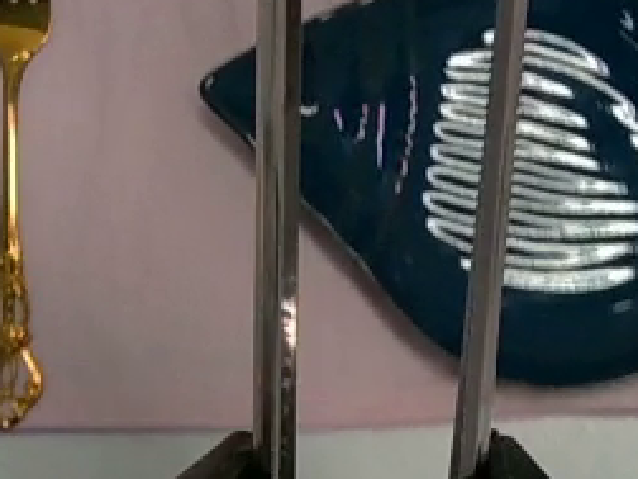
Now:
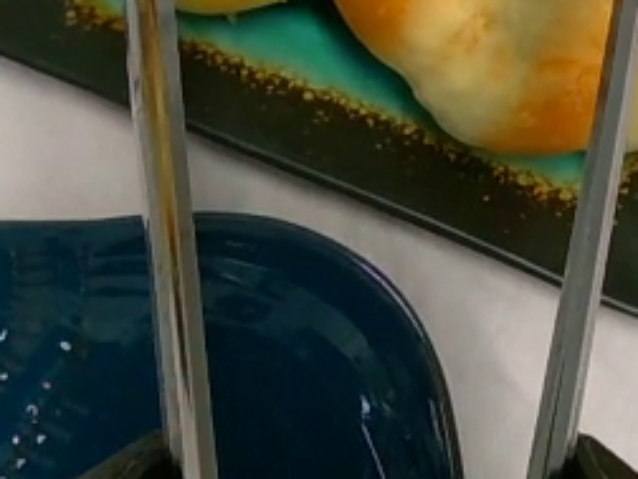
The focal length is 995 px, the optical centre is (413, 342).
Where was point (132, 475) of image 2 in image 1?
on the gripper
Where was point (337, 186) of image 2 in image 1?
out of view
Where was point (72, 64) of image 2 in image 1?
out of view
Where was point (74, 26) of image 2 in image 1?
out of view
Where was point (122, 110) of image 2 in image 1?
out of view
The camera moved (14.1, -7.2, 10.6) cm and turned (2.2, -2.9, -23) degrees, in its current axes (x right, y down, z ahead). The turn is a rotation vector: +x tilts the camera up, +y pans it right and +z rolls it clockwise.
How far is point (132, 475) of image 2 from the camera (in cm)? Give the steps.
In image 1: it moves with the camera, so can't triangulate
Depth ≈ 12.2 cm
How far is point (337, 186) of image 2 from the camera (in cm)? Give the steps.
In image 1: out of view, so can't triangulate
Depth ≈ 25.4 cm
